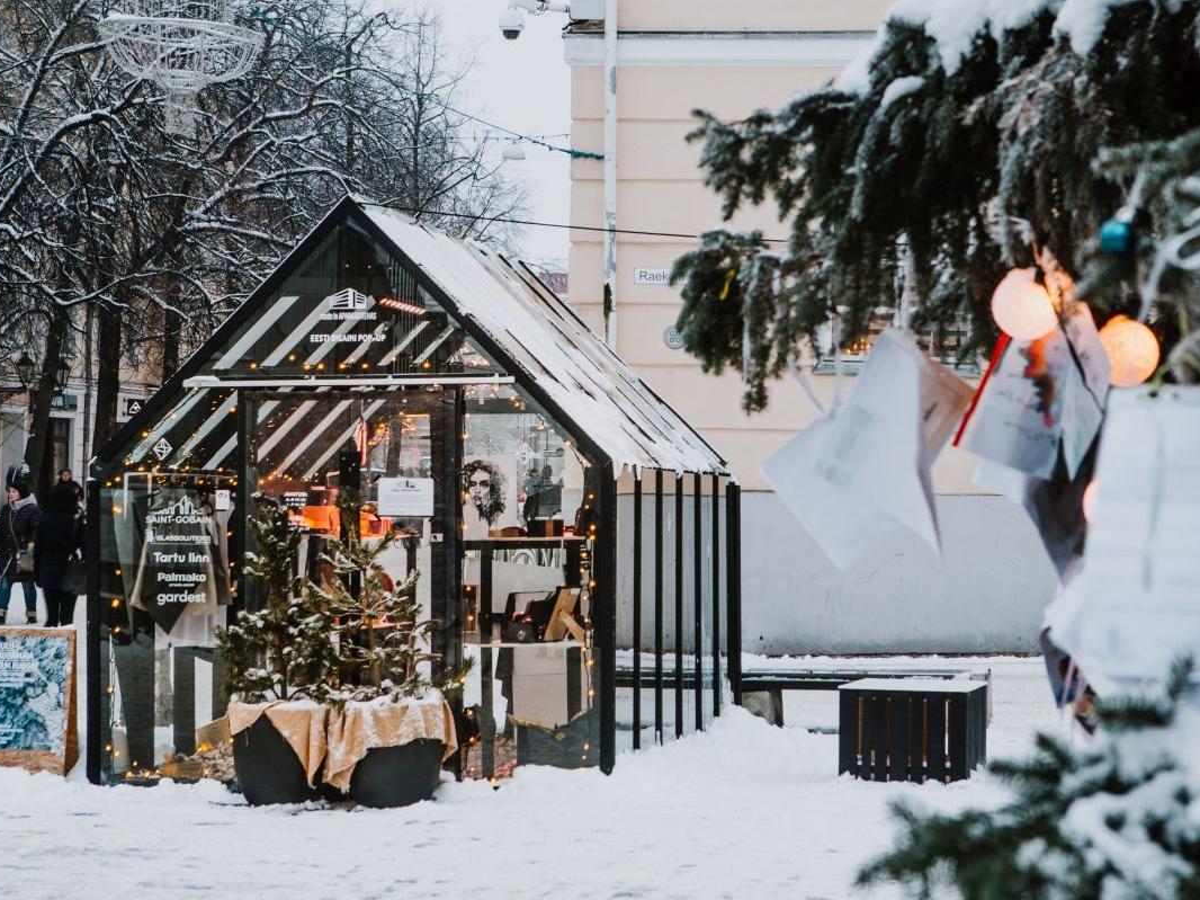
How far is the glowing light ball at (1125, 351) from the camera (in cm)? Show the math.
Edge pixels: (1123, 314), (1123, 388)
Actual span ~ 18.4 cm
Span in the image = 388 - 314 = 74 px
Focal length ~ 1830 px
Distance = focal length * actual span / span in the image = 1830 * 18.4 / 74 = 455.0 cm
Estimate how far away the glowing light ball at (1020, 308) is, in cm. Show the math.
Edge pixels: (1007, 272), (1043, 338)
Actual span ~ 17.8 cm
Span in the image = sqrt((1043 - 1007)**2 + (338 - 272)**2) = 75 px
Distance = focal length * actual span / span in the image = 1830 * 17.8 / 75 = 434.3 cm
